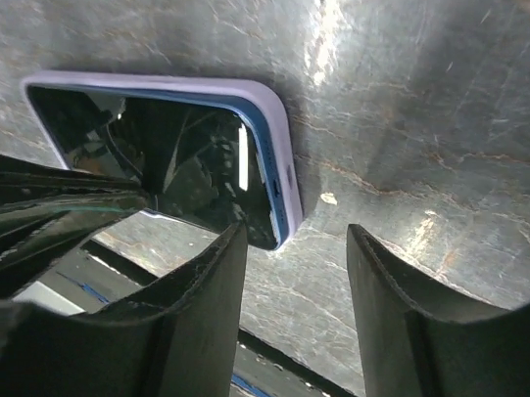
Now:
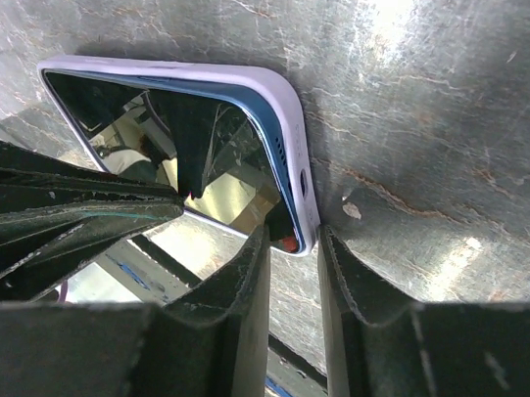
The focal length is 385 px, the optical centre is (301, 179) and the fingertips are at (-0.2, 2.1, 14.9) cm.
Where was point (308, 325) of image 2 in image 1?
[285, 315]
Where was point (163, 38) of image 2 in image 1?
[155, 56]
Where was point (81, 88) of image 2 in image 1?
[68, 101]
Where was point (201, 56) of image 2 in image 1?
[193, 71]
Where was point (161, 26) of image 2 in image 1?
[154, 46]
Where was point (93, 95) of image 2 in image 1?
[81, 107]
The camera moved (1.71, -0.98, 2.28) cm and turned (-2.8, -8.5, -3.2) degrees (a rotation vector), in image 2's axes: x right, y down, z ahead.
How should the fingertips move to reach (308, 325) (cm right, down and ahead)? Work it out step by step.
Same point in image 1: (285, 315)
Lens distortion: small
Corrected for the turn = (285, 315) rotated by (2.8, 8.5, 3.2) degrees = (335, 295)
Disparity in y = 295 − 325 = -30 px
Pixels from centre = 295 − 179 = 116 px
Depth = (focal length × move down − pixels from centre × move ahead) / disparity = (385 × (-0.98) − 116 × 2.28) / (-30) = (-377.3 − 264.48) / (-30) = -641.78 / (-30) = 21.4 cm
Right of the camera = (x − centre x) × depth / focal length = (308 − 301) × 21.4 / 385 = 0.4 cm
Down from the camera = (y − centre y) × depth / focal length = (325 − 179) × 21.4 / 385 = 8.1 cm
Offset = (right, down, depth) − fingertips = (0.4, 8.1, 21.4) − (-0.2, 2.1, 14.9) = (0.6, 6.0, 6.5) cm
Would the fingertips close on that exact spot? no
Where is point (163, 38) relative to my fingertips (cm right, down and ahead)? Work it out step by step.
Same point in image 1: (155, 56)
Lens distortion: small
Corrected for the turn = (155, 56) rotated by (2.8, 8.5, 3.2) degrees = (223, 34)
Disparity in x = 223 − 163 = 60 px
Pixels from centre = 223 − 301 = -78 px
Depth = (focal length × move right − pixels from centre × move ahead) / disparity = (385 × 1.71 − (-78) × 2.28) / 60 = (658.35 − (-177.84)) / 60 = 836.19 / 60 = 13.9 cm
Right of the camera ≈ -5.1 cm
Down from the camera ≈ -5.2 cm
Offset = (right, down, depth) − fingertips = (-5.1, -5.2, 13.9) − (-0.2, 2.1, 14.9) = (-4.9, -7.3, -1.0) cm
Would the fingertips close on that exact spot? no
